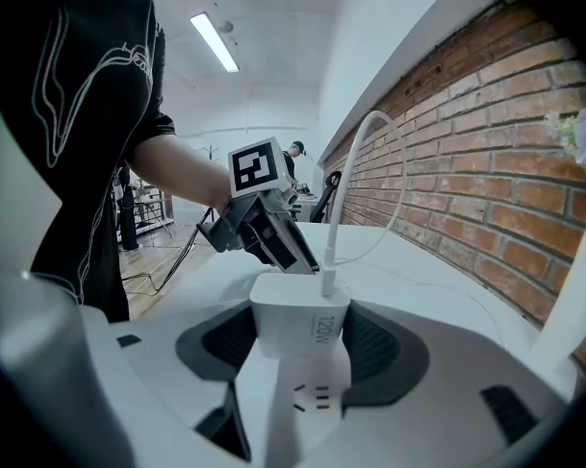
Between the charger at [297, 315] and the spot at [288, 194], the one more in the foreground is the charger at [297, 315].
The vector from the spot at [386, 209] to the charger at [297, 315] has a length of 73 cm.
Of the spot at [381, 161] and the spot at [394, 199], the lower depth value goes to the spot at [394, 199].
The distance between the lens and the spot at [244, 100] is 232 cm.
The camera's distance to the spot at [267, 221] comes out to 17 cm.
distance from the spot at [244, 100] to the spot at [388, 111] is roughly 322 cm
